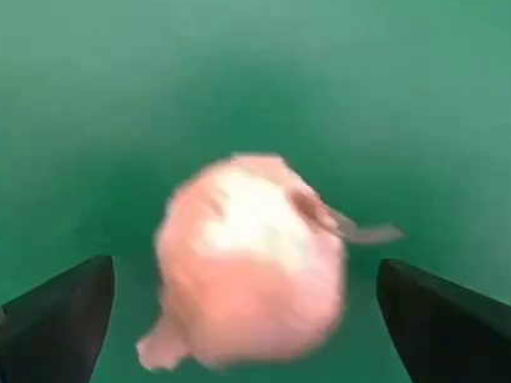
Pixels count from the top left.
End effector frame, image vertical: up or down toward the white garlic bulb @ (247,262)? Return JSON.
Answer:
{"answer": "up"}
how far away is the white garlic bulb @ (247,262) from the camera in this shot
Report lengths in m. Return JSON.
Answer:
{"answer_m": 0.09}
